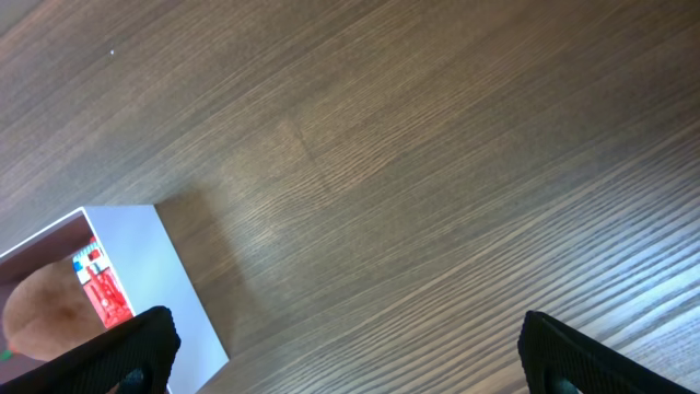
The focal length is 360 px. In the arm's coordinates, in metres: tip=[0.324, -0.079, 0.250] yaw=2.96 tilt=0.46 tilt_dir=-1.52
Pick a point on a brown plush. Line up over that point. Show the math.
Brown plush: at (51, 322)
Going straight down, the gripper lands at: (377, 235)
Gap right in the image ~ -0.294 m
Gap up in the image ~ -0.078 m
Image right, in the arm's axes = (cos(yaw), sin(yaw)) = (cos(2.96), sin(2.96)) = (-0.984, 0.181)
Image up, in the arm's axes = (-sin(yaw), cos(yaw)) = (-0.181, -0.984)
Move = gap right * image right + gap up * image up = -0.294 * (-0.984, 0.181) + (-0.078) * (-0.181, -0.984) = (0.303, 0.024) m
Target = tip + move = (0.324, -0.079) + (0.303, 0.024) = (0.627, -0.055) m
Distance to move = sqrt(0.303**2 + 0.024**2) = 0.304 m
Lined up already (within 0.02 m)? 0.304 >= 0.02, so no
